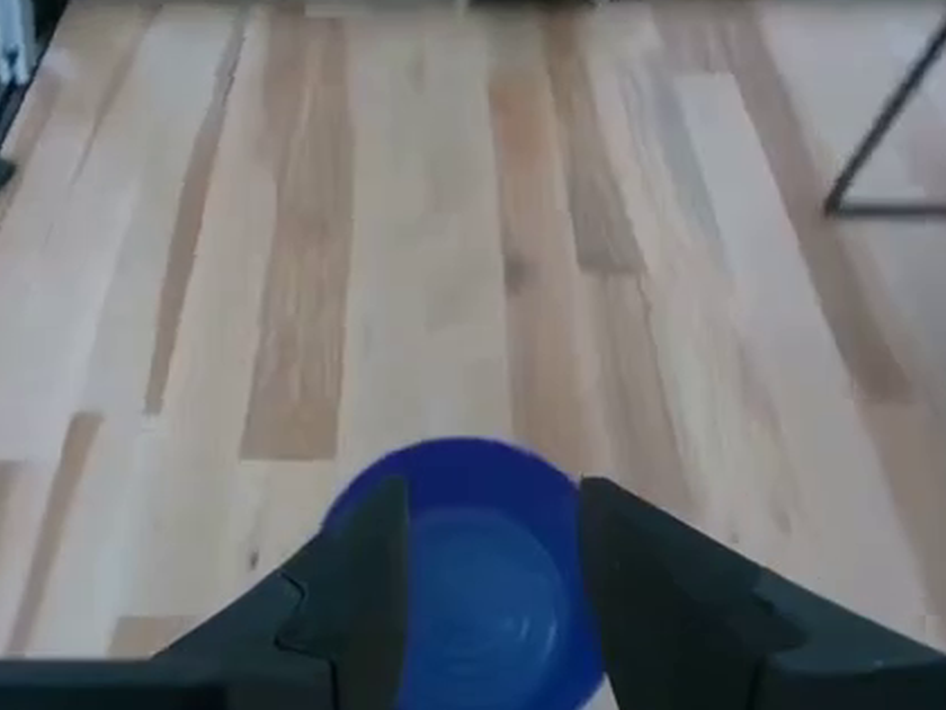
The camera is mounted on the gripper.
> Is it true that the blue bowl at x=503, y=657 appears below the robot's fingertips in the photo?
Yes
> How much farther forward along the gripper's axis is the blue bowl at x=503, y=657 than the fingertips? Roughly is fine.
~14 cm
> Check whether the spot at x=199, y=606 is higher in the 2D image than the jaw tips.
No
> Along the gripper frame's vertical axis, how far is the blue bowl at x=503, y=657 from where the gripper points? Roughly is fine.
Down by 15 cm
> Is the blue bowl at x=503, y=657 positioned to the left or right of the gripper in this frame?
Right
